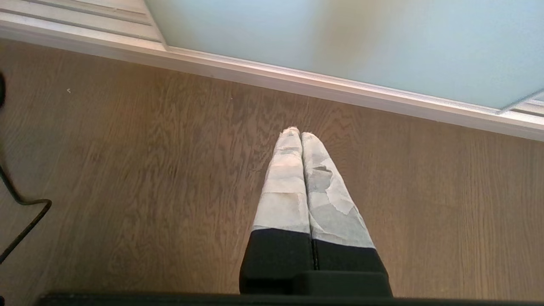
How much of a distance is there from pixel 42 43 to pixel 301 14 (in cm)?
70.4

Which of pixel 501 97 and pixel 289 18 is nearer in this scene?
pixel 289 18

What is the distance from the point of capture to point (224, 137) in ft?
2.319

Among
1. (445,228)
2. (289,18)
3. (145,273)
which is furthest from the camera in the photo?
(445,228)

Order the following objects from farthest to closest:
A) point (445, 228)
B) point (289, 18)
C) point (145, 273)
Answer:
point (445, 228), point (145, 273), point (289, 18)

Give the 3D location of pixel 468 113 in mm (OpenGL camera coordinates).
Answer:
(499, 103, -694)

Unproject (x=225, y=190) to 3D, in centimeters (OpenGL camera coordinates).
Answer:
(-11.9, -8.9, -67.6)

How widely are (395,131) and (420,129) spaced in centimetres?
7.3

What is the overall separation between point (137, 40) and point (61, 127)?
29.2 cm

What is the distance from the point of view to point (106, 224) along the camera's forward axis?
63.6 cm

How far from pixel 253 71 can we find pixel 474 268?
0.750 meters

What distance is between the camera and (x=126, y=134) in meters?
0.691

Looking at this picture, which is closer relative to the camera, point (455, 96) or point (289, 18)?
point (289, 18)

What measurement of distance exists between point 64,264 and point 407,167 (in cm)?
86.6

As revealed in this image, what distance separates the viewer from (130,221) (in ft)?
2.105

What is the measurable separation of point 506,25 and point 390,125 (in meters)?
0.342

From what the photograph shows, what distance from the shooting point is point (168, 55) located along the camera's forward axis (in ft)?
2.248

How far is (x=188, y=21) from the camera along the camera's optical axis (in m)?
0.566

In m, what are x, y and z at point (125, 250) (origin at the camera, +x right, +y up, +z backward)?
(-0.340, -0.221, -0.625)

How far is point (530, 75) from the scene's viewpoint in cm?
54.5

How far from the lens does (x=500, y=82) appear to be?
57.7 cm

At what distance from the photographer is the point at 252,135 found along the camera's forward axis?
0.714 metres

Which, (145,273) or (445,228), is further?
(445,228)
